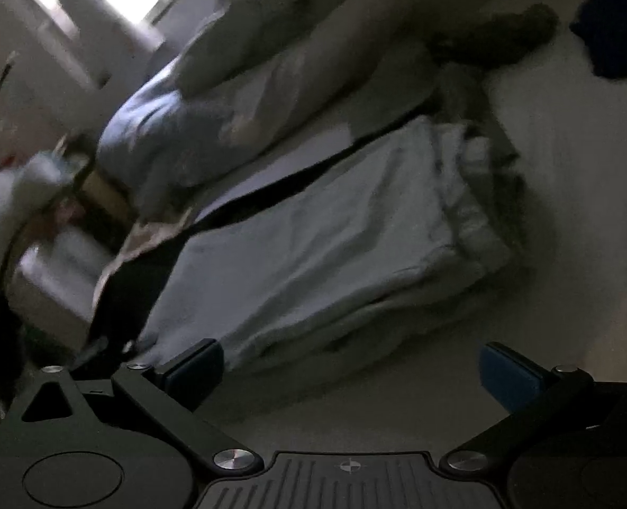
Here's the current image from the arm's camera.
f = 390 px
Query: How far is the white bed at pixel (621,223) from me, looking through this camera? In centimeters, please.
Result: About 24.8 cm
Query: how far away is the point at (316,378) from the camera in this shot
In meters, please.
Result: About 0.351 m
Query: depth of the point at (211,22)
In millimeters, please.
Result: About 782 mm
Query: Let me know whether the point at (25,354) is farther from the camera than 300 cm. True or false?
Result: False
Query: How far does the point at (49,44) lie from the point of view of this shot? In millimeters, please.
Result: About 1222 mm
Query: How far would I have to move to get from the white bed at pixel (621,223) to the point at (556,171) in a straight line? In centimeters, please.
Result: About 9.3 cm
